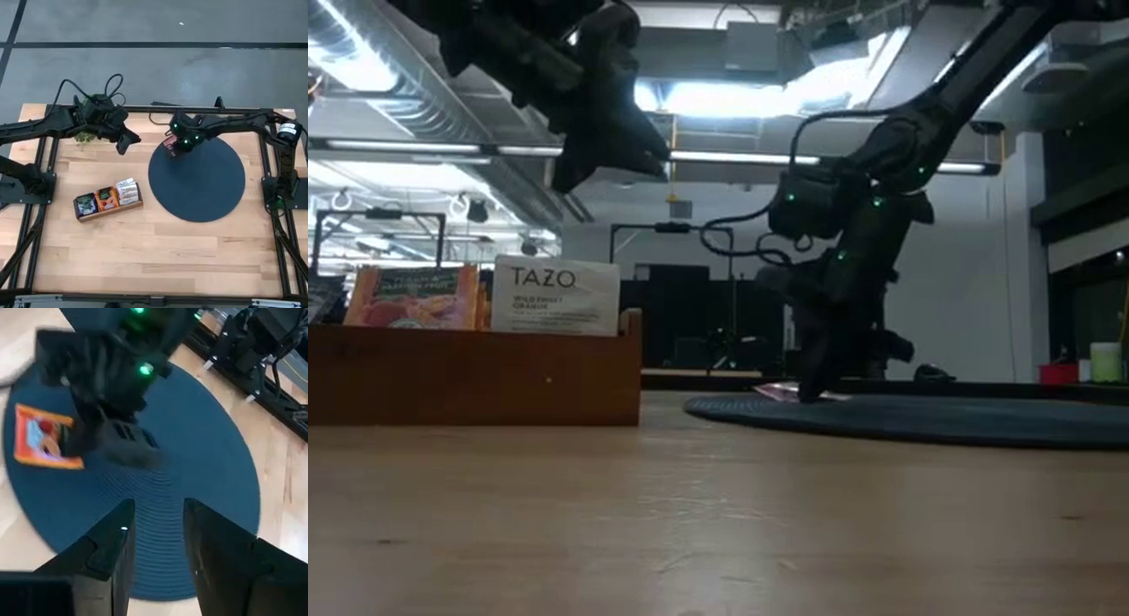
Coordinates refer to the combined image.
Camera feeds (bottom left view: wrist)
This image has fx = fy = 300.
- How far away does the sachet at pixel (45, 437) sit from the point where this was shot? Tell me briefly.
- About 13.2 in.
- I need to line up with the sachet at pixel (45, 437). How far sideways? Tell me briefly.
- Best guess: 3.9 in left.
